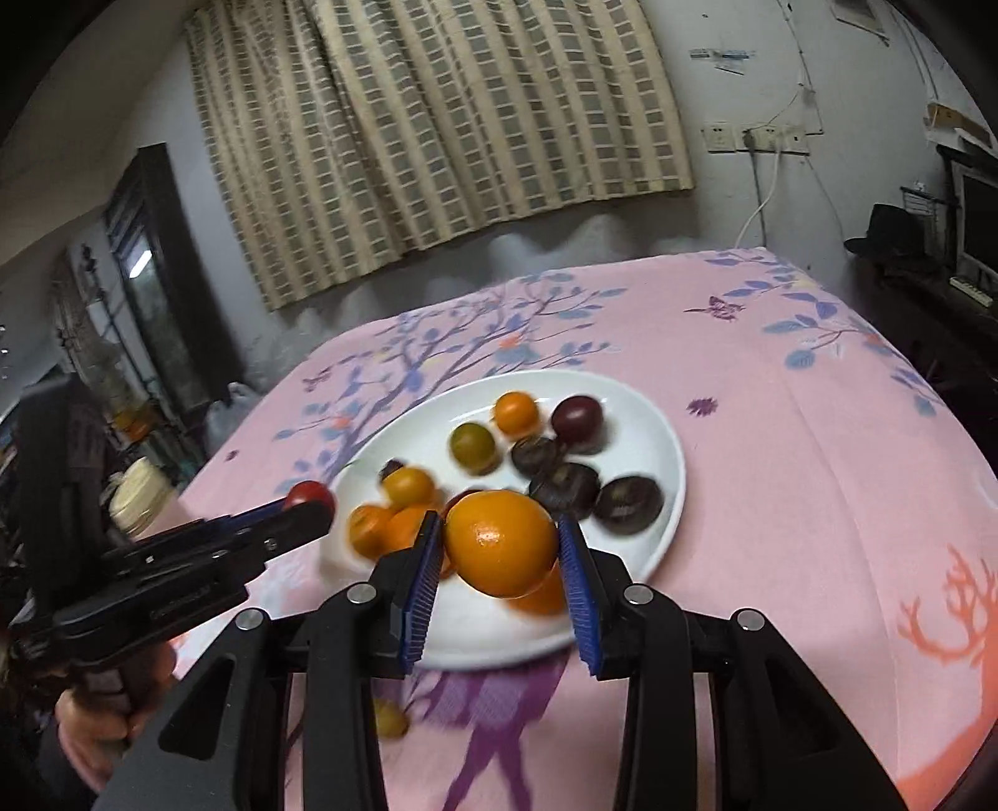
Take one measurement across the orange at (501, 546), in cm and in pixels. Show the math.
Physical span ≈ 3.3 cm
Endpoints: (501, 490), (501, 597)
Apparent span = 597 − 490 = 107 px
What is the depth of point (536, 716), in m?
0.143
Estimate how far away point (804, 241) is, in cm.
74.7
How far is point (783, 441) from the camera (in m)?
0.212
